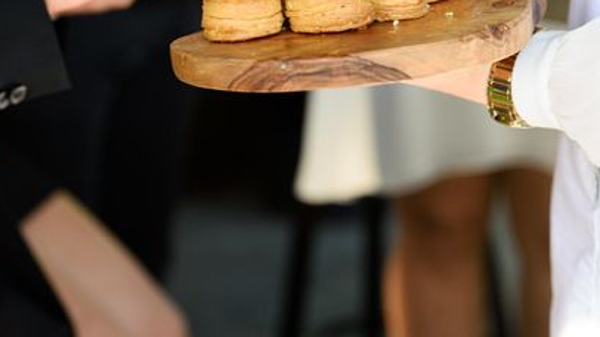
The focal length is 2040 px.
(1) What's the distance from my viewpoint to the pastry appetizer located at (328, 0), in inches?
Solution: 57.1 in
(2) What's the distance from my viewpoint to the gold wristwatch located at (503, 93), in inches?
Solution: 59.6 in
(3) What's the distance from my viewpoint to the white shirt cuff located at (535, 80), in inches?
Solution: 58.7 in
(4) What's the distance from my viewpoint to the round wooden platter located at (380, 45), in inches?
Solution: 55.3 in
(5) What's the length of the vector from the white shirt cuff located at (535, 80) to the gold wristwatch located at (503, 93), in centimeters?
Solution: 3.3 cm
